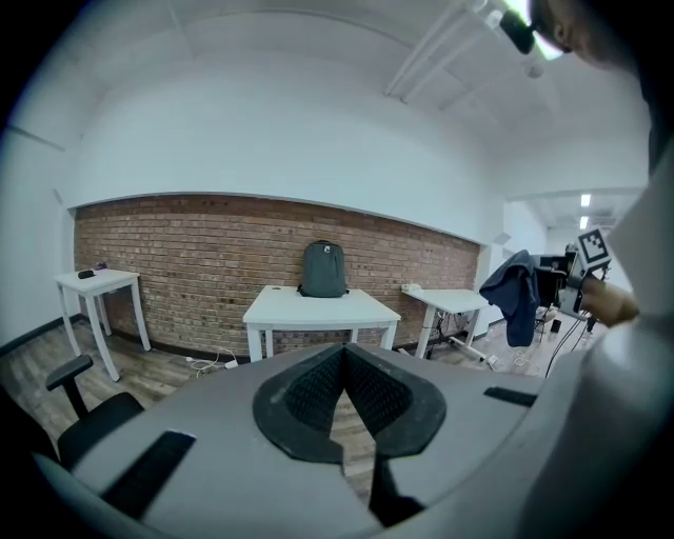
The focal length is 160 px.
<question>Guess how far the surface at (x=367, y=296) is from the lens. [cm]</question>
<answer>The distance from the camera to the surface at (x=367, y=296) is 117.0 centimetres.</answer>
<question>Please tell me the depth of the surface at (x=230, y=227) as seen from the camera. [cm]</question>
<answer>The surface at (x=230, y=227) lies at roughly 105.6 centimetres from the camera.</answer>
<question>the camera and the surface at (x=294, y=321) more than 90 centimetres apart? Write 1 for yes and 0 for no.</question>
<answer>0</answer>
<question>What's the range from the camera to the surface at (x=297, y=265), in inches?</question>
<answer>The camera sees the surface at (x=297, y=265) at a depth of 48.3 inches.</answer>
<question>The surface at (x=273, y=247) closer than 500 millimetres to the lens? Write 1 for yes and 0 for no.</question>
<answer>0</answer>
